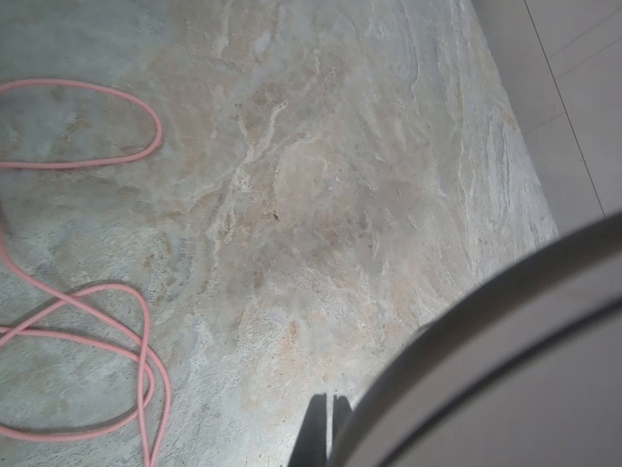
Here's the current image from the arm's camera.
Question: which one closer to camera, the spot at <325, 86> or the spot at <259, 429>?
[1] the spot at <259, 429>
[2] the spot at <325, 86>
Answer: [1]

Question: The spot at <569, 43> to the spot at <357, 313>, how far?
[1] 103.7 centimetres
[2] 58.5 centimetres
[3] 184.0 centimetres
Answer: [2]

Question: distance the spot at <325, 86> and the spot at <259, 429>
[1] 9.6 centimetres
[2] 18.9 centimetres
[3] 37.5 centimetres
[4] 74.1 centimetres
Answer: [3]

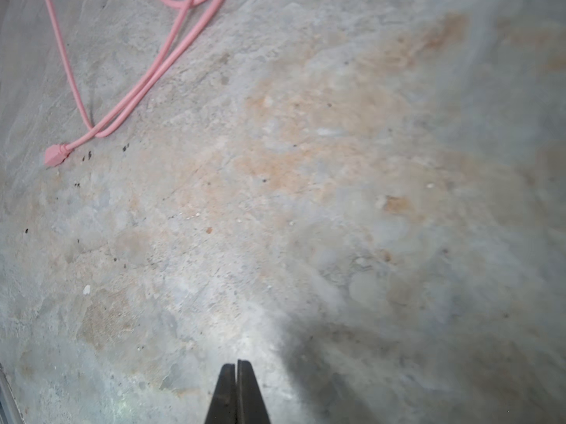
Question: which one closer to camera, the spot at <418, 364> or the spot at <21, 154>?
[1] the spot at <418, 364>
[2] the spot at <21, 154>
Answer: [1]

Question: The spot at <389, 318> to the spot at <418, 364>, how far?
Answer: 1.6 centimetres.

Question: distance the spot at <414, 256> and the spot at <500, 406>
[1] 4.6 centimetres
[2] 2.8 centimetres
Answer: [1]

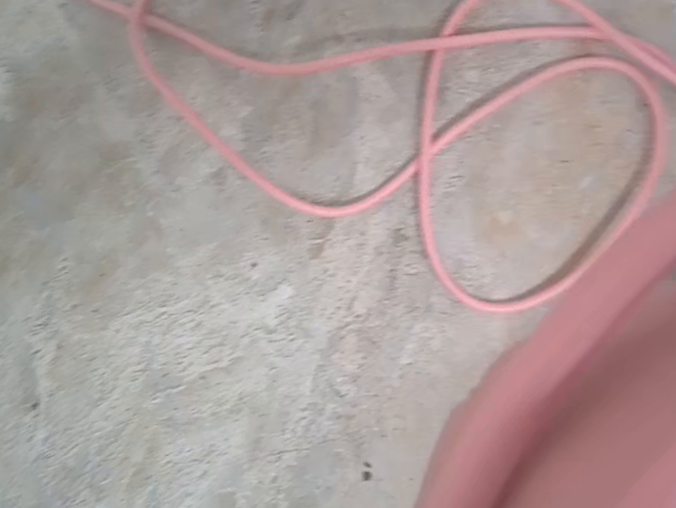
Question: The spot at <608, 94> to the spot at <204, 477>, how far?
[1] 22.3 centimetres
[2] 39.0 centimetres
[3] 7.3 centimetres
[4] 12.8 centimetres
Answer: [1]

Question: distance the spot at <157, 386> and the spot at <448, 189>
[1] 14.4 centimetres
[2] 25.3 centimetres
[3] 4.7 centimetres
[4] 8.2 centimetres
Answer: [1]

